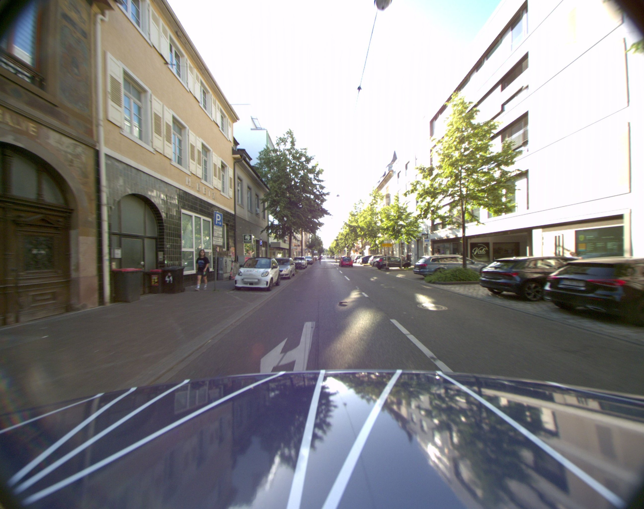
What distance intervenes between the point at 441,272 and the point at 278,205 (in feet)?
43.4

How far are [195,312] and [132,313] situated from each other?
1.63 meters

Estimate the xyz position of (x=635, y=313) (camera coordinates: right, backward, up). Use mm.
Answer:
(6279, -4553, -1142)

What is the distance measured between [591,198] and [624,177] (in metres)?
1.30

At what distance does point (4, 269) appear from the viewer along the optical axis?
187 inches

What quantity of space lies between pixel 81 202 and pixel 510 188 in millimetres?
16271

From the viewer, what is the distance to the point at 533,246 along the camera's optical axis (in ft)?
48.0

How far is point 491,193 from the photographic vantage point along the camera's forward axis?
445 inches

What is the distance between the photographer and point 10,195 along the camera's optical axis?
4.88 m

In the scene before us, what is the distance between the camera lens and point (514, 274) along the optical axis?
7.33 m

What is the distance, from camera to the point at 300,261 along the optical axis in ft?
91.4

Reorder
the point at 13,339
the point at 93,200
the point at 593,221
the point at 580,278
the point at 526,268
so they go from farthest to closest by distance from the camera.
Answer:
the point at 593,221 → the point at 526,268 → the point at 93,200 → the point at 580,278 → the point at 13,339

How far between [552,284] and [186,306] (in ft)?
35.0

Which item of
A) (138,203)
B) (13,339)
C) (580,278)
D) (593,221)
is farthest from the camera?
(593,221)

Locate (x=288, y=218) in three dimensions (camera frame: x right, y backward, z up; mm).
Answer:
(-2921, -18748, 3178)

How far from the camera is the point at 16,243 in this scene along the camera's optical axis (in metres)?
4.97

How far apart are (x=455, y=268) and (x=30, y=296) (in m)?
16.6

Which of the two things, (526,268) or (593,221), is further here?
(593,221)

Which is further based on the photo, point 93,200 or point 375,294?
point 375,294

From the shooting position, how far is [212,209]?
43.3 feet

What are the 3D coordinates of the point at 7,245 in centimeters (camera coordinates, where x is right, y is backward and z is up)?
(-672, -482, 25)

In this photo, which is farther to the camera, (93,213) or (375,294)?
(375,294)

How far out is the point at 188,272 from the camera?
10885 mm
